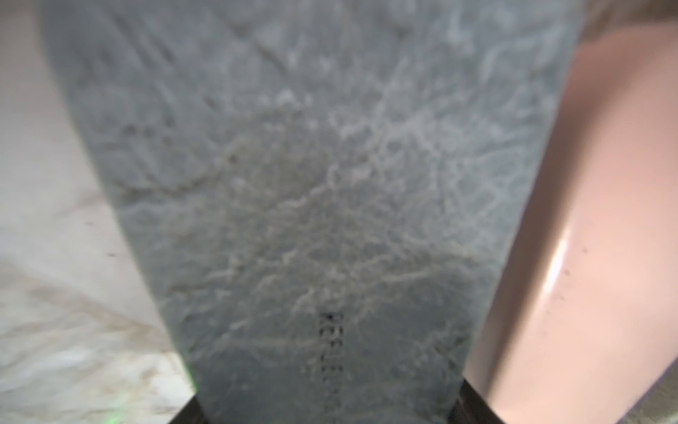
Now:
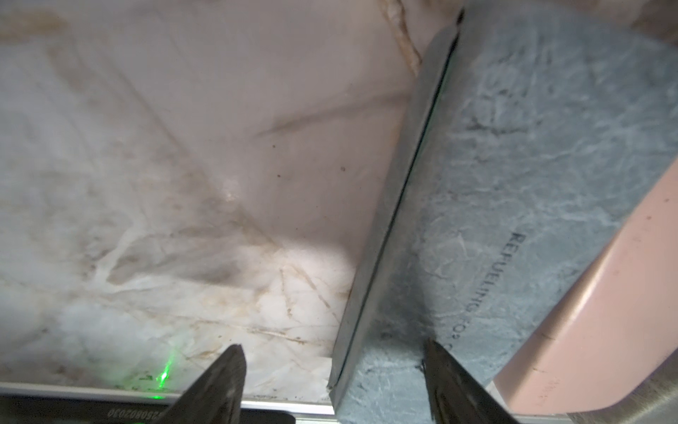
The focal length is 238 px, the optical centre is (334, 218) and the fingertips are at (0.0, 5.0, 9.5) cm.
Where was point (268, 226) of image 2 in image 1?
[124, 309]
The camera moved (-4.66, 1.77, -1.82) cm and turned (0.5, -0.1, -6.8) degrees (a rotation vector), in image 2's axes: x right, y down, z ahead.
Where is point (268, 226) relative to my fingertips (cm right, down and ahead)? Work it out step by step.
Same point in image 1: (124, 309)
Lens distortion: small
Corrected for the turn = (124, 309) rotated by (-0.5, 0.1, 6.8) degrees = (115, 286)
Parallax in x = 115 - 268 = -153 px
Pixels from centre = 115 - 334 = -219 px
Depth = (focal length × move right - pixels from centre × move ahead) / parallax = (238 × (-4.66) - (-219) × (-1.82)) / (-153) = (-1109.08 - 398.58) / (-153) = -1507.66 / (-153) = 9.9 cm
Right of the camera = (x - centre x) × depth / focal length = (268 - 334) × 9.9 / 238 = -2.7 cm
Down from the camera = (y - centre y) × depth / focal length = (226 - 218) × 9.9 / 238 = 0.3 cm
Offset = (right, down, depth) - fingertips = (-2.7, 0.3, 9.9) - (0.0, 5.0, 9.5) = (-2.7, -4.7, 0.4) cm
Would closing now pinch that exact spot? no
